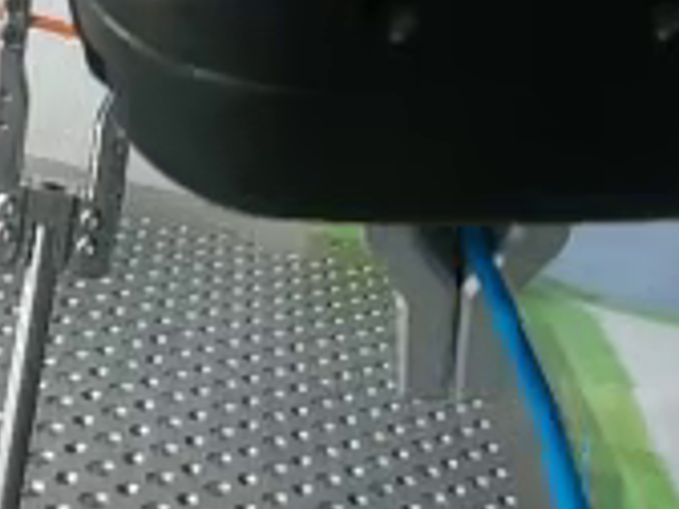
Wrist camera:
how far is it the metal clip seen at (x=46, y=204) to the thin post seen at (x=14, y=414) -> approx. 5.8 cm
How much more distant than the metal clip seen at (x=46, y=204) is the point at (x=127, y=216)? -> approx. 35.4 cm
Please tell me whether the point at (x=628, y=446) or the thin post seen at (x=14, y=414) is farther from the camera. -> the point at (x=628, y=446)
Along the viewing direction, how far away is the point at (x=208, y=430)? -> approx. 45.3 cm
am i right that the point at (x=616, y=252) is further from camera than the point at (x=94, y=309) -> yep
